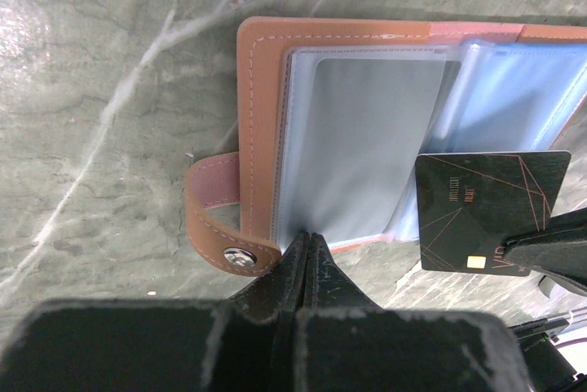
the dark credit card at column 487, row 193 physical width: 5 cm
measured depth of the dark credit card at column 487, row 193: 15 cm
